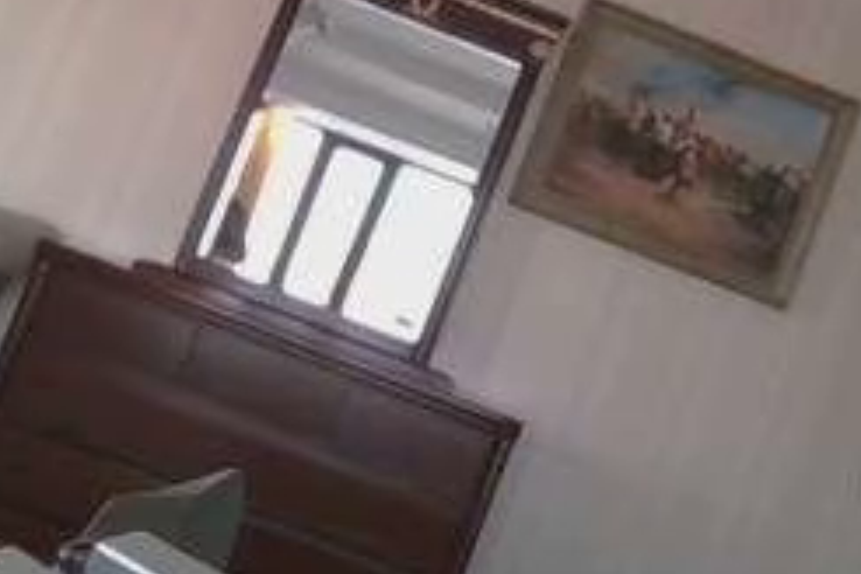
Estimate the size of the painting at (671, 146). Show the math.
Real size ≈ 81.2 cm
Edge pixels: (547, 98), (824, 205)
Size in pixels = √((824 − 547)² + (205 − 98)²) = 297 px
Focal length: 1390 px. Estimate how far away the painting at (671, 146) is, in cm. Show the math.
Distance from the camera = focal length × real size ÷ size in pixels = 1390 × 81.2 ÷ 297 = 380.0 cm
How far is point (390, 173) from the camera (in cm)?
364.9
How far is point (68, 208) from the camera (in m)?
3.60
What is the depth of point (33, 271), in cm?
311.9
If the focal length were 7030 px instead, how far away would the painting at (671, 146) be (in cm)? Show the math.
Distance from the camera = focal length × real size ÷ size in pixels = 7030 × 81.2 ÷ 297 = 1922.0 cm
